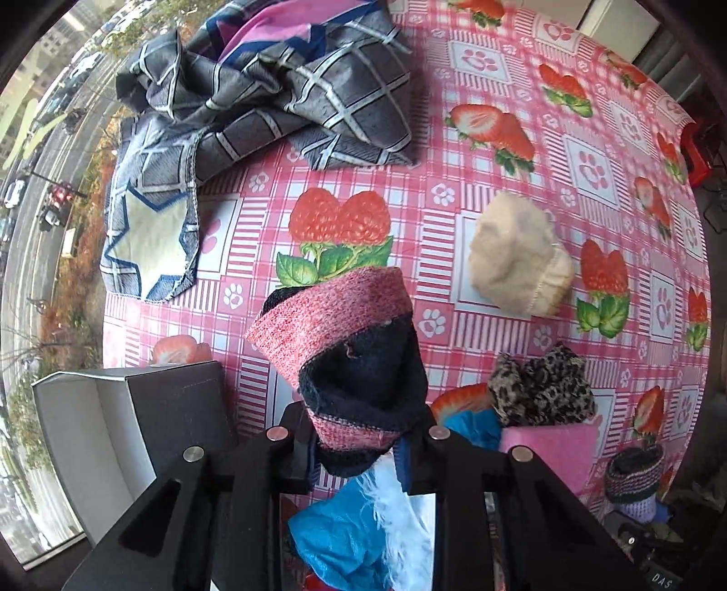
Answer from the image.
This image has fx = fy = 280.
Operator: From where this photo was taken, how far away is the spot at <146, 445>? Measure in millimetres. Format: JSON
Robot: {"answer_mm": 102}
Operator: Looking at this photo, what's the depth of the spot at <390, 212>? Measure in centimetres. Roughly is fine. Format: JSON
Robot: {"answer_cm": 20}
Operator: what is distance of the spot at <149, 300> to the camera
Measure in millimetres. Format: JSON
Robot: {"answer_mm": 207}
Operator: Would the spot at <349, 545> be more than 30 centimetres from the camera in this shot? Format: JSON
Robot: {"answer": false}
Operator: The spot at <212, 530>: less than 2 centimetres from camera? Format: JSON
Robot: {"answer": false}
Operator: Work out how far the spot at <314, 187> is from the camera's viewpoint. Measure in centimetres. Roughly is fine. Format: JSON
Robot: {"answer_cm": 20}
